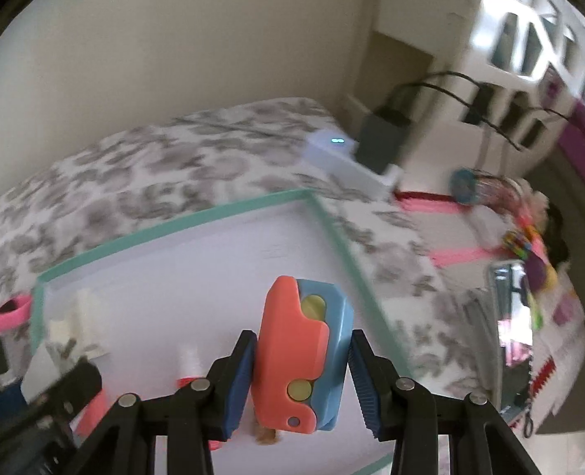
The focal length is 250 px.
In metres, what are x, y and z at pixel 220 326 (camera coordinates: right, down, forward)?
(-0.056, 0.067, 0.181)

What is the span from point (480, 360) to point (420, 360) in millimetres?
79

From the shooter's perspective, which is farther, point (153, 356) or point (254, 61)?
point (254, 61)

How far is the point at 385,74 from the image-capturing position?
426 millimetres

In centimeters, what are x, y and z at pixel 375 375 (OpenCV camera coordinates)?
(3.0, 4.8, 7.7)

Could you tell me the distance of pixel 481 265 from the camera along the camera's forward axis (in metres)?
0.269

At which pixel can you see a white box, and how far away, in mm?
(344, 161), 279 mm

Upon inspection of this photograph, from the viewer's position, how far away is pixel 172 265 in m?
0.207

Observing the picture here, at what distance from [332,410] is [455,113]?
1.003 feet

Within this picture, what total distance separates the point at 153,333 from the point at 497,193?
468 mm

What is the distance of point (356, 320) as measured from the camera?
19.4cm

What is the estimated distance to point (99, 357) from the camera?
14.9cm

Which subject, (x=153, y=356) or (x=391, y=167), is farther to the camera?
(x=391, y=167)

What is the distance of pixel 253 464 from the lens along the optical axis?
12.2 cm

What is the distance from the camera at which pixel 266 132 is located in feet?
1.115

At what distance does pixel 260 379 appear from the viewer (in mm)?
98

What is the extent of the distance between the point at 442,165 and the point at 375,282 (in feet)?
0.681

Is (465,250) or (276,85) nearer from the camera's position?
(465,250)
